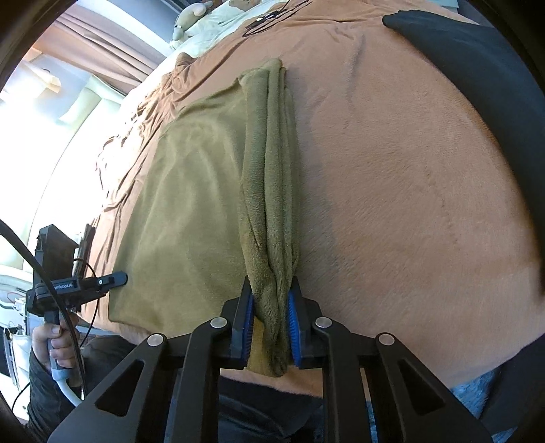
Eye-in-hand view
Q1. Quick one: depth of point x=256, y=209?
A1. Roughly 13.2 cm from the viewpoint.

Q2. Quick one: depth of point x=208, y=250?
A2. Roughly 16.6 cm from the viewpoint.

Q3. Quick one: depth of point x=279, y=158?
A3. Roughly 14.4 cm from the viewpoint.

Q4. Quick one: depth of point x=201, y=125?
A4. Roughly 24.6 cm from the viewpoint.

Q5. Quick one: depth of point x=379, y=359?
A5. Roughly 6.2 cm from the viewpoint.

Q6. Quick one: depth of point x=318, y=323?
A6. Roughly 8.2 cm from the viewpoint.

